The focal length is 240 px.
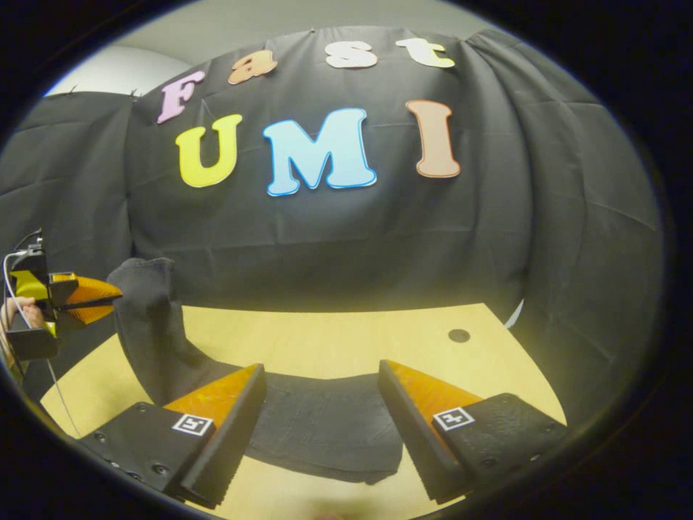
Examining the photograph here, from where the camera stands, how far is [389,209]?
683 mm

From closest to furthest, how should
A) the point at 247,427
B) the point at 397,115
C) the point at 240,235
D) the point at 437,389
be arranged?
1. the point at 247,427
2. the point at 437,389
3. the point at 397,115
4. the point at 240,235

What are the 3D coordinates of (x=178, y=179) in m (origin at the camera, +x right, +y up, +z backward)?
(-0.724, 0.416, -0.777)

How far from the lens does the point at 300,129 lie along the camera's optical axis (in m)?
0.665

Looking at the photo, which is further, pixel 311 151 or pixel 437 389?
pixel 311 151

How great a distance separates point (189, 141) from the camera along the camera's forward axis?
2.414 ft

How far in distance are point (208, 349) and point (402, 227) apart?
664 millimetres

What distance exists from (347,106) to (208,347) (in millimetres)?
916

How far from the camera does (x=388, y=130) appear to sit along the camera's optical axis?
2.067ft

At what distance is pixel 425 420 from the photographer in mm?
72

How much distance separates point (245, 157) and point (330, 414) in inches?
35.01

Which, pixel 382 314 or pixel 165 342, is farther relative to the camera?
pixel 382 314

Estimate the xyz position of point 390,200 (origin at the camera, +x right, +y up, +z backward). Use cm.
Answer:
(13.4, 20.2, -67.6)

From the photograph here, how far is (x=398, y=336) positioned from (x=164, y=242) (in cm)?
107.0

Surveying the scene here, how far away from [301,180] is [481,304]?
0.727 metres

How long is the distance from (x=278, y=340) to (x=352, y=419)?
29.2 centimetres

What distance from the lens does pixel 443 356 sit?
44.3 centimetres

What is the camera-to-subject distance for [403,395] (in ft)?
0.325

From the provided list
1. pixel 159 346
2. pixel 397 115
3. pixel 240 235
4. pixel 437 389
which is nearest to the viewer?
pixel 437 389

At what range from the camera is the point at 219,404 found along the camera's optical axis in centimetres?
7.9

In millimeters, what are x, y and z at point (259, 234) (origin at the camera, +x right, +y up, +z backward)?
(-296, 102, -759)

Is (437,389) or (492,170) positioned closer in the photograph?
(437,389)

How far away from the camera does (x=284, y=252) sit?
2.476 ft
